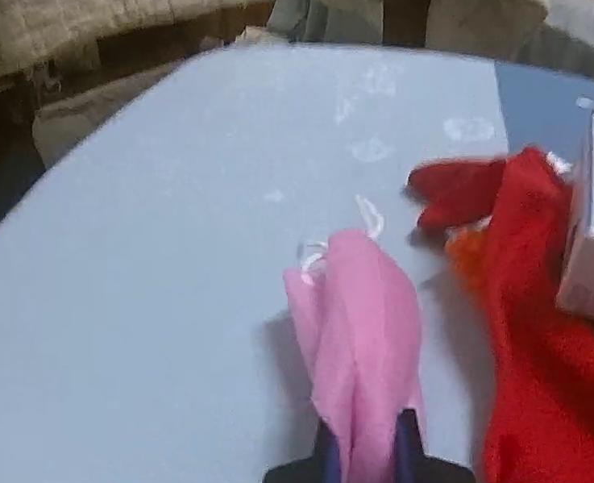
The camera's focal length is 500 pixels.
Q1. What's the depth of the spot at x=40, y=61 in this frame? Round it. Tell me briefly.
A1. Looks like 49 cm.

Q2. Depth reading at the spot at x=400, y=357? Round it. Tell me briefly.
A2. Roughly 13 cm.

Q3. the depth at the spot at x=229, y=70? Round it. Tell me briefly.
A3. 40 cm.

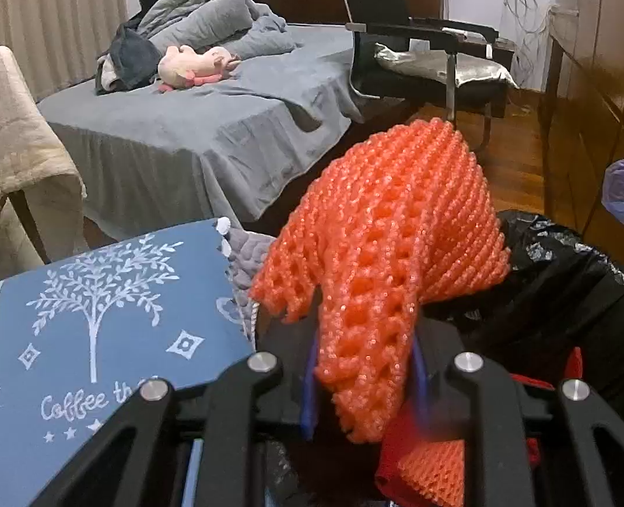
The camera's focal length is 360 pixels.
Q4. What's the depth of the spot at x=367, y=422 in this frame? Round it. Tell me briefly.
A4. Looks like 8 cm.

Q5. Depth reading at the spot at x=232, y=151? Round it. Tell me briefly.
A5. Roughly 85 cm.

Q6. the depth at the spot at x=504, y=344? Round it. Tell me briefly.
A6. 33 cm.

